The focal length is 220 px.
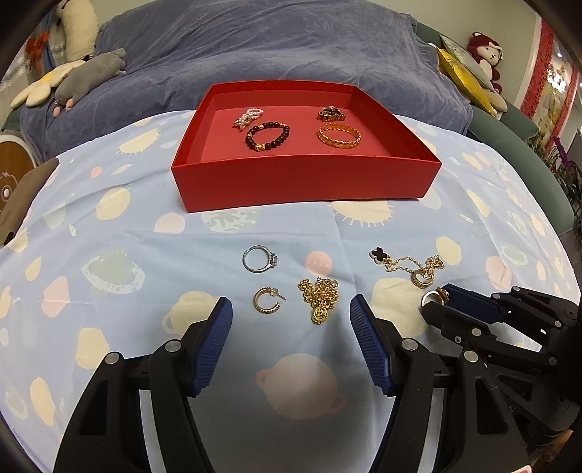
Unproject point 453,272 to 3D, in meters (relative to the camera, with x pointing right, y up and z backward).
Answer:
(0.147, -0.025, -0.167)

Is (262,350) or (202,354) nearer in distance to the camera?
(202,354)

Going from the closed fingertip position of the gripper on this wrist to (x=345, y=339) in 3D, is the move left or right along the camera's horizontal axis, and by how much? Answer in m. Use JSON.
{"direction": "right", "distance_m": 0.034}

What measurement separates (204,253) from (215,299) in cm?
3.8

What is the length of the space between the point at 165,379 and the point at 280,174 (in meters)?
0.149

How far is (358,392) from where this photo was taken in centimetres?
11.0

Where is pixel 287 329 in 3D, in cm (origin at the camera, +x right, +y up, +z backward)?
(-0.3, -5.2, -13.2)

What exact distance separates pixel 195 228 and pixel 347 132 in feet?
0.792

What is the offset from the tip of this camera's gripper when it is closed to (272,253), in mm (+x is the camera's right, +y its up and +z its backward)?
(-13, 28, -29)

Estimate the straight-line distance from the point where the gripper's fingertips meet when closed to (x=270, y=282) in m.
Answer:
0.026

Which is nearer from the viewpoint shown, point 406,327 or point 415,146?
point 406,327

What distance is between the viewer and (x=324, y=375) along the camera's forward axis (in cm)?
11.6

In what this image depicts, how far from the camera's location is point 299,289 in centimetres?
14.9

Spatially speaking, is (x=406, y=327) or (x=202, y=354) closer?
(x=202, y=354)

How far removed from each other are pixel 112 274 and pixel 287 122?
0.932 ft

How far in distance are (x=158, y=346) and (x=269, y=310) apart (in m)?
0.077

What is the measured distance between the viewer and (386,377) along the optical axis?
6.4 cm

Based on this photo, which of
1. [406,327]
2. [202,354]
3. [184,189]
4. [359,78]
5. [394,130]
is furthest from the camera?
[359,78]

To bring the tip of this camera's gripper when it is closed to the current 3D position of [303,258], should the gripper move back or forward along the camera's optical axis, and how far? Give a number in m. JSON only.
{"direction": "forward", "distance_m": 0.033}

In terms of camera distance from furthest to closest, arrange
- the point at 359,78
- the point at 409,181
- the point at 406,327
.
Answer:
the point at 359,78 → the point at 409,181 → the point at 406,327

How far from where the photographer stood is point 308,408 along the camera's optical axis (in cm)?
10.4

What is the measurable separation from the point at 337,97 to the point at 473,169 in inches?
10.95

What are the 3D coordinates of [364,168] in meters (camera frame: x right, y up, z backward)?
(0.059, 0.062, -0.171)

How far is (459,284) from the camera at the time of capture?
0.160 m

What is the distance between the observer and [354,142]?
10.01 inches

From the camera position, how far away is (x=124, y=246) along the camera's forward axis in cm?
15.2

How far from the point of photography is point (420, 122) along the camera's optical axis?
37.4 cm
